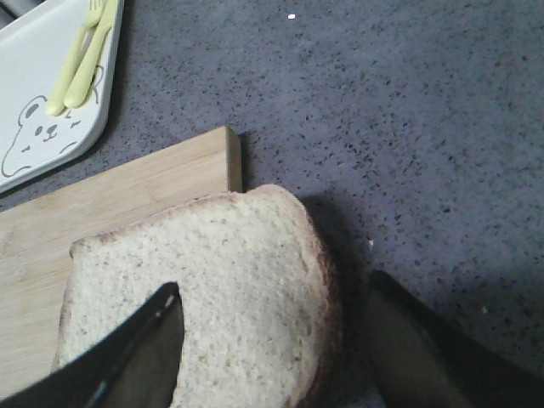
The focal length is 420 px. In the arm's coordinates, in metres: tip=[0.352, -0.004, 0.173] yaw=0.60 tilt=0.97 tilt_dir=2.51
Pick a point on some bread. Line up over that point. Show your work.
Bread: at (252, 268)
Where the gripper would land: (330, 337)
Offset right in the picture: about -0.032 m
Offset up in the picture: about 0.030 m
Picture right, in the arm's axes = (cos(yaw), sin(yaw)) = (cos(0.60), sin(0.60)) = (0.825, 0.565)
Picture up, in the arm's axes = (-sin(yaw), cos(yaw)) = (-0.565, 0.825)
Move = offset right * picture right + offset up * picture up = -0.032 * (0.825, 0.565) + 0.030 * (-0.565, 0.825) = (-0.043, 0.007) m
Goal = tip + move = (0.352, -0.004) + (-0.043, 0.007) = (0.309, 0.003) m
Distance to move = sqrt((-0.043)^2 + 0.007^2) = 0.044 m
Lined up already (within 0.02 m)? 0.044 >= 0.02, so no
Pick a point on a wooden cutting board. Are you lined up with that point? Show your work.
Wooden cutting board: at (201, 166)
Where the gripper would land: (330, 337)
Offset right in the picture: about -0.074 m
Offset up in the picture: about 0.104 m
Picture right, in the arm's axes = (cos(yaw), sin(yaw)) = (cos(0.60), sin(0.60)) = (0.825, 0.565)
Picture up, in the arm's axes = (-sin(yaw), cos(yaw)) = (-0.565, 0.825)
Move = offset right * picture right + offset up * picture up = -0.074 * (0.825, 0.565) + 0.104 * (-0.565, 0.825) = (-0.120, 0.044) m
Goal = tip + move = (0.352, -0.004) + (-0.120, 0.044) = (0.232, 0.040) m
Distance to move = sqrt((-0.120)^2 + 0.044^2) = 0.128 m
Lined up (within 0.02 m)? 0.128 >= 0.02, so no
